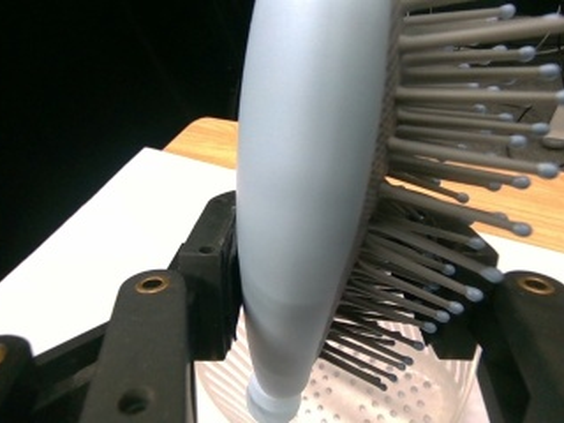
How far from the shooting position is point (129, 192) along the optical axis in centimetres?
47.1

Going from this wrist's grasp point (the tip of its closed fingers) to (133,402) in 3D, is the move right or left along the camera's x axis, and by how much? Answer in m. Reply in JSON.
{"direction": "left", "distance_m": 0.031}

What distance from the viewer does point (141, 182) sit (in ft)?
1.572

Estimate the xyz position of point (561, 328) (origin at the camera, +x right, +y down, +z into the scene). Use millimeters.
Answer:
(43, 18, 58)

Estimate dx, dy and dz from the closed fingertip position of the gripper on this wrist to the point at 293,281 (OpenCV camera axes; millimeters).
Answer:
(-9, 3, -47)

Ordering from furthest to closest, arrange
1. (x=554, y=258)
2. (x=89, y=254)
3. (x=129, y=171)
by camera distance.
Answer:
(x=129, y=171)
(x=89, y=254)
(x=554, y=258)

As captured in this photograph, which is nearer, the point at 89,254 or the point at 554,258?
the point at 554,258

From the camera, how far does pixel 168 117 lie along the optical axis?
4.458 feet

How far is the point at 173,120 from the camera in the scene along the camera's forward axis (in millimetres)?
1382

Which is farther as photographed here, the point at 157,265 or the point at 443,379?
the point at 157,265

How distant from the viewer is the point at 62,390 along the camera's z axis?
6.3 centimetres

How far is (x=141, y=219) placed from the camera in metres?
0.427

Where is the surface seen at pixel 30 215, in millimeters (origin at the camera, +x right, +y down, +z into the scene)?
(-692, 12, 1060)

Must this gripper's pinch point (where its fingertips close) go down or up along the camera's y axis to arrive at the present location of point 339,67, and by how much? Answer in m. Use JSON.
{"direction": "up", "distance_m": 0.027}

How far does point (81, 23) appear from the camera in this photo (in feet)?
3.522

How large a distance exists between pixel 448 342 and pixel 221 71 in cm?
157.2

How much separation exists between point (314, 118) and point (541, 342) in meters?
0.047

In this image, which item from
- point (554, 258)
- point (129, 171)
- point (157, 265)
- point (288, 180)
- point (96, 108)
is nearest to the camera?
point (288, 180)

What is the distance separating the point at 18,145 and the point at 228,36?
2.728 ft

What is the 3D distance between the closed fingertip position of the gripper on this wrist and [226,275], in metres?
0.038

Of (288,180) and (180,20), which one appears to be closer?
(288,180)

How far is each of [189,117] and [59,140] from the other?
1.571 feet

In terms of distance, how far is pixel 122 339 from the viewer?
2.33 inches

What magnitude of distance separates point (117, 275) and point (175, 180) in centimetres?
13.3

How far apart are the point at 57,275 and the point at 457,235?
43.6cm

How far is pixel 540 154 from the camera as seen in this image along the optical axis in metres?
1.145

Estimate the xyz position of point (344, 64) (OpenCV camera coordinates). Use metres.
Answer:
(0.008, -0.019, 0.049)
